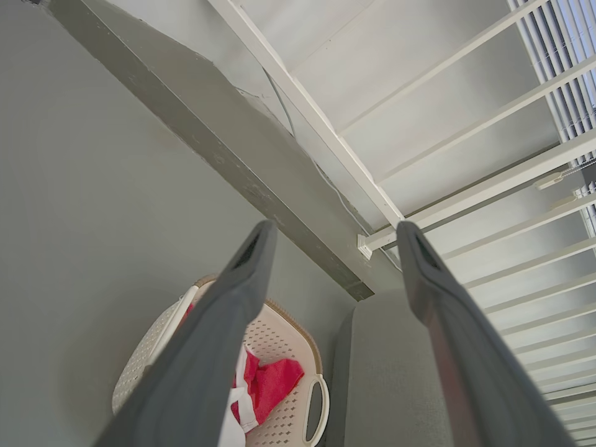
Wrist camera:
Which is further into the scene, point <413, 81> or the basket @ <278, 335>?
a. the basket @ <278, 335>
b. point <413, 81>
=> b
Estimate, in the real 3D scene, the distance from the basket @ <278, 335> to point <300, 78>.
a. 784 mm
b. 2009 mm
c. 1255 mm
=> a
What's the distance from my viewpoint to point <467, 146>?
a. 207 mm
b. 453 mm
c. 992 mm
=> c
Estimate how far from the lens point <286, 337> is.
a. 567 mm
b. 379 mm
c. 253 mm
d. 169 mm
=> a
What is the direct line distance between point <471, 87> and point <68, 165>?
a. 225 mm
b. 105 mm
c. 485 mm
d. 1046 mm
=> d
